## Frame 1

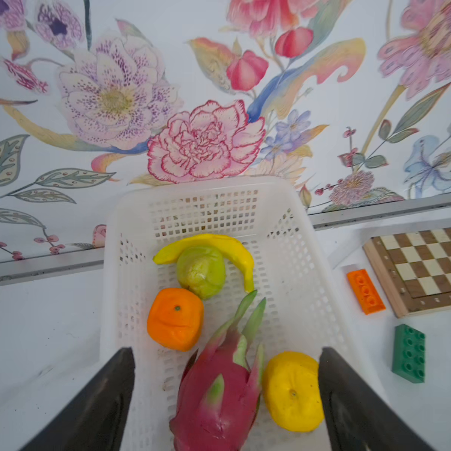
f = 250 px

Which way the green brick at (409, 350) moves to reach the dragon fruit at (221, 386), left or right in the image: left.
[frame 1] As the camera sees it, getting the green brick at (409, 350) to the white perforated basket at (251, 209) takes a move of 8.4 inches left, 7.3 inches up and 2.4 inches forward.
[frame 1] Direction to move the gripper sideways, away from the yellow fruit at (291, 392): left.
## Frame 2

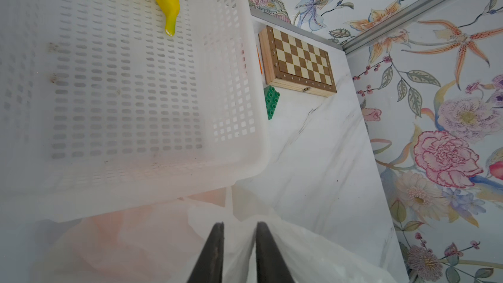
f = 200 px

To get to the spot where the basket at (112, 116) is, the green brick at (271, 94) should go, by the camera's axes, 8.7 inches left, 1.7 inches down and 6.2 inches back.
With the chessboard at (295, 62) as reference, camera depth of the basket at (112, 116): closer.
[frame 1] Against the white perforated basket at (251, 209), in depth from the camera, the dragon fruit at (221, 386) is closer.
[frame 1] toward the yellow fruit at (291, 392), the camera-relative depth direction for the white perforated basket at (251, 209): closer
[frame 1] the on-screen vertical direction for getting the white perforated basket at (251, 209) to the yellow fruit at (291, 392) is down
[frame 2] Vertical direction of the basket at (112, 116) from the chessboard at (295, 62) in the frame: down
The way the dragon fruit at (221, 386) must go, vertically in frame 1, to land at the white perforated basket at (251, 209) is up.
